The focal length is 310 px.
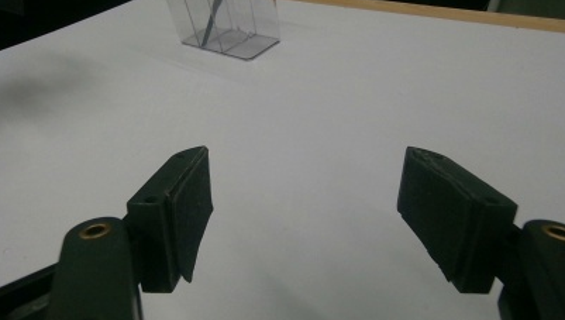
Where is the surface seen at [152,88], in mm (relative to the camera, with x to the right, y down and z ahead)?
(-135, -75, 317)

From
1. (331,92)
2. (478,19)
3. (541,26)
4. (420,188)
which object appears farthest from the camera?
(478,19)

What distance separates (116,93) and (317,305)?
11.50 inches

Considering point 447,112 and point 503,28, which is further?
point 503,28

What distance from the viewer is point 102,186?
0.220 meters

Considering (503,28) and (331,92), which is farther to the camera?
(503,28)

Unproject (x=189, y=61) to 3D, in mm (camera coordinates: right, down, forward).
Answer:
(-107, -114, 353)

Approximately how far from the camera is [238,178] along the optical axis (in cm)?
21.0

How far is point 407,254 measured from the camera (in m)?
0.157

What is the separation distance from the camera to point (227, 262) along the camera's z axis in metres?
0.166

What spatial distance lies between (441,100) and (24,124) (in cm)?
37.9

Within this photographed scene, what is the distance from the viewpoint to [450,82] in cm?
26.0

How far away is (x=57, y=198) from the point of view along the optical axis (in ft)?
0.711

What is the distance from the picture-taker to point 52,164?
0.245 m

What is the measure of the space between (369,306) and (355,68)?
0.223 meters

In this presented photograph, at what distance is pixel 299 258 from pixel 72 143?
226 millimetres

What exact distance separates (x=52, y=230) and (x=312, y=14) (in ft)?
1.223

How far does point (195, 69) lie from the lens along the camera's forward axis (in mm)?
336

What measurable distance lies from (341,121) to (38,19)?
2.144 feet

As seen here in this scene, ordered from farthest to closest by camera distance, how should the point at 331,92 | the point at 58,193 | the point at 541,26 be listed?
the point at 541,26
the point at 331,92
the point at 58,193

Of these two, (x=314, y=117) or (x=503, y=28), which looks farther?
(x=503, y=28)

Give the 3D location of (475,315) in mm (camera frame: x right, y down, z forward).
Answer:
(84, 68, 133)

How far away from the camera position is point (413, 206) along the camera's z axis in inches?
3.84
